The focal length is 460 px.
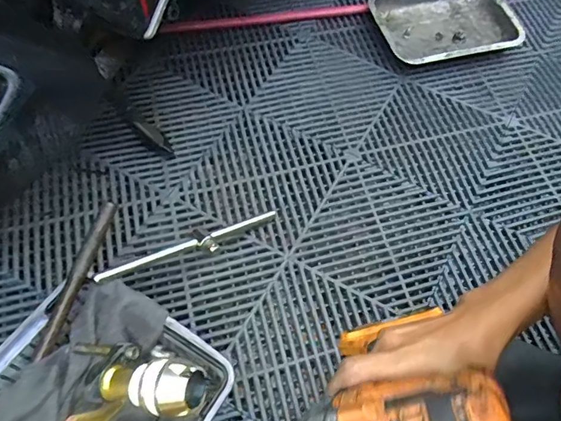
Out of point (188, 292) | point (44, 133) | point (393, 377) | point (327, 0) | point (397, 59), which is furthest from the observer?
point (327, 0)

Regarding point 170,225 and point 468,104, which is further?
point 468,104

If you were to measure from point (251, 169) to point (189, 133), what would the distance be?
0.121m

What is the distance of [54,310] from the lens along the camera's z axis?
0.525m

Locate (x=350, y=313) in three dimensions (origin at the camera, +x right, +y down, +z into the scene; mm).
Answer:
(92, 135, 598)

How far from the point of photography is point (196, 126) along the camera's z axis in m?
0.766

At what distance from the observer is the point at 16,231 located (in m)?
0.677

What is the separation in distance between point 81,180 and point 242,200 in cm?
23.8

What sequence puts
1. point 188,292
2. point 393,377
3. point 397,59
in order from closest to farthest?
point 393,377, point 188,292, point 397,59

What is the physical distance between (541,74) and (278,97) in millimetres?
473

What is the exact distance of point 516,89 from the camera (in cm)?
78.1

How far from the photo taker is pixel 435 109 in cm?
75.8

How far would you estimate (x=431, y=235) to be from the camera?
0.650 meters

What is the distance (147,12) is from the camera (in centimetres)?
53.4

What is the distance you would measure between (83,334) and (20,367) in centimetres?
6.8

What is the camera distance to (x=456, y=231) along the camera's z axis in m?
0.651

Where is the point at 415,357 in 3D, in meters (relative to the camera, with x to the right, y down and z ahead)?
(0.093, 0.100, 0.305)

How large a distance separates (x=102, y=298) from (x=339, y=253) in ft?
0.985

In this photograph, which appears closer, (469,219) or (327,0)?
(469,219)

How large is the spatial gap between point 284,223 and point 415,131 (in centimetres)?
26.8

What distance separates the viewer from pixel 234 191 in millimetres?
704

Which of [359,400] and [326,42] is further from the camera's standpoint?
[326,42]

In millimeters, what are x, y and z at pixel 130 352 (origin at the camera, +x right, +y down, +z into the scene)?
(-157, 152, 509)
